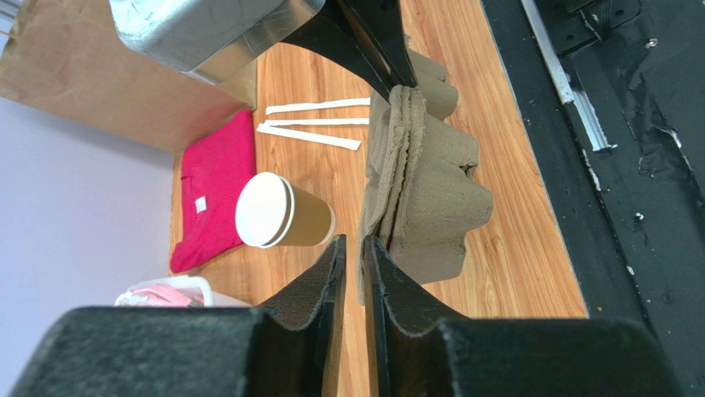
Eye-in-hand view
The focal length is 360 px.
The sideways correction needed to align the end effector with the open paper cup at x=282, y=210 is 3in left.
